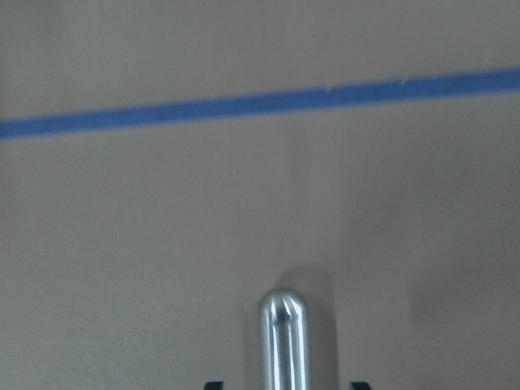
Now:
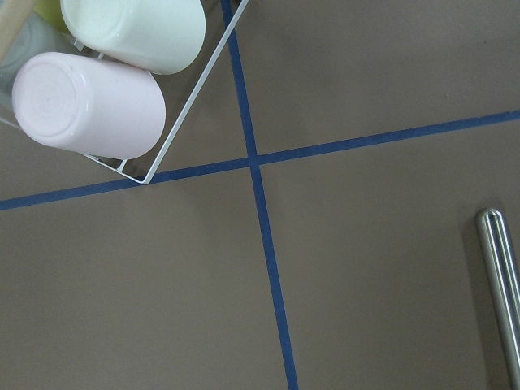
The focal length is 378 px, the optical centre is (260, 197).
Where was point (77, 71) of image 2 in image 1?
out of view
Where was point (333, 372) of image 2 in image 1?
out of view
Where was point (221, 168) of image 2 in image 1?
out of view
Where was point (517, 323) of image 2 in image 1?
out of view
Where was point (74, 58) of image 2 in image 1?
out of view
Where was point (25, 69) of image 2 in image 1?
out of view
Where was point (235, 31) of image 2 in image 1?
out of view
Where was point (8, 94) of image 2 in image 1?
out of view
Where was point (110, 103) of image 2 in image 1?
out of view
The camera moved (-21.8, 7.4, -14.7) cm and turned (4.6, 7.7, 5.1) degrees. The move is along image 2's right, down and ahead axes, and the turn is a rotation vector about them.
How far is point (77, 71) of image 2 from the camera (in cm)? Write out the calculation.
In image 1: out of view, so can't triangulate
Estimated depth ≈ 22.5 cm
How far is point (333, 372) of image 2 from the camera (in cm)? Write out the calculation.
In image 1: out of view, so can't triangulate
Estimated depth ≈ 36.9 cm
